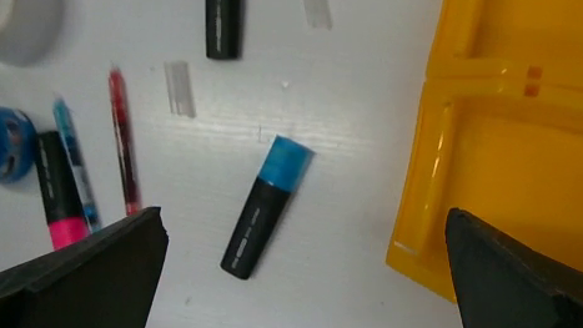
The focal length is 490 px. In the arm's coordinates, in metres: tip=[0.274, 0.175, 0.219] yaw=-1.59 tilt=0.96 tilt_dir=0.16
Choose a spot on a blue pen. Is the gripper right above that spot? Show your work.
Blue pen: at (64, 121)
Going straight down, the gripper lands at: (385, 204)
Error right in the picture: about -0.252 m
Error up in the picture: about 0.063 m
Picture right, in the arm's axes = (cos(yaw), sin(yaw)) = (cos(-1.59), sin(-1.59)) = (-0.019, -1.000)
Picture up, in the arm's axes = (-sin(yaw), cos(yaw)) = (1.000, -0.019)
Move = error right * picture right + error up * picture up = -0.252 * (-0.019, -1.000) + 0.063 * (1.000, -0.019) = (0.068, 0.251) m
Target = tip + move = (0.274, 0.175) + (0.068, 0.251) = (0.342, 0.426) m
Distance to move = sqrt(0.068^2 + 0.251^2) = 0.260 m
Lined up (within 0.02 m)? 0.260 >= 0.02, so no
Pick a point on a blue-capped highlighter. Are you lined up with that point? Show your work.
Blue-capped highlighter: at (289, 159)
Going straight down, the gripper lands at: (385, 204)
Error right in the picture: about -0.064 m
Error up in the picture: about 0.031 m
Picture right, in the arm's axes = (cos(yaw), sin(yaw)) = (cos(-1.59), sin(-1.59)) = (-0.019, -1.000)
Picture up, in the arm's axes = (-sin(yaw), cos(yaw)) = (1.000, -0.019)
Move = error right * picture right + error up * picture up = -0.064 * (-0.019, -1.000) + 0.031 * (1.000, -0.019) = (0.032, 0.063) m
Target = tip + move = (0.274, 0.175) + (0.032, 0.063) = (0.306, 0.238) m
Distance to move = sqrt(0.032^2 + 0.063^2) = 0.071 m
Lined up (within 0.02 m)? 0.071 >= 0.02, so no
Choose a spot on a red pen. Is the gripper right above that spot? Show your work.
Red pen: at (116, 80)
Going straight down, the gripper lands at: (385, 204)
Error right in the picture: about -0.207 m
Error up in the picture: about 0.095 m
Picture right, in the arm's axes = (cos(yaw), sin(yaw)) = (cos(-1.59), sin(-1.59)) = (-0.019, -1.000)
Picture up, in the arm's axes = (-sin(yaw), cos(yaw)) = (1.000, -0.019)
Move = error right * picture right + error up * picture up = -0.207 * (-0.019, -1.000) + 0.095 * (1.000, -0.019) = (0.099, 0.205) m
Target = tip + move = (0.274, 0.175) + (0.099, 0.205) = (0.373, 0.380) m
Distance to move = sqrt(0.099^2 + 0.205^2) = 0.228 m
Lined up (within 0.02 m)? 0.228 >= 0.02, so no
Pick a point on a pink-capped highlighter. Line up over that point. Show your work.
Pink-capped highlighter: at (64, 208)
Going straight down, the gripper lands at: (385, 204)
Error right in the picture: about -0.244 m
Error up in the picture: about -0.006 m
Picture right, in the arm's axes = (cos(yaw), sin(yaw)) = (cos(-1.59), sin(-1.59)) = (-0.019, -1.000)
Picture up, in the arm's axes = (-sin(yaw), cos(yaw)) = (1.000, -0.019)
Move = error right * picture right + error up * picture up = -0.244 * (-0.019, -1.000) + (-0.006) * (1.000, -0.019) = (-0.001, 0.244) m
Target = tip + move = (0.274, 0.175) + (-0.001, 0.244) = (0.273, 0.419) m
Distance to move = sqrt((-0.001)^2 + 0.244^2) = 0.244 m
Lined up before the move (within 0.02 m)? 0.244 >= 0.02, so no
